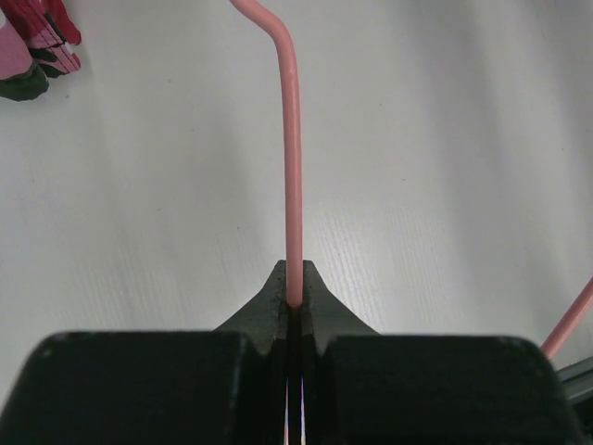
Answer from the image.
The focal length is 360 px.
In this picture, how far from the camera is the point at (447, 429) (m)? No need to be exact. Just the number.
0.03
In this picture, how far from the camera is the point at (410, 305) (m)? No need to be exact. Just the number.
0.36
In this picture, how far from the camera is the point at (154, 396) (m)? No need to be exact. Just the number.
0.03
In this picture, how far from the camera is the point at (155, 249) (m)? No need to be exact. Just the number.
0.31
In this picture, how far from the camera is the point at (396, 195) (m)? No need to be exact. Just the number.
0.36
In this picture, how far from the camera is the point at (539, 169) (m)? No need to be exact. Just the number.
0.40
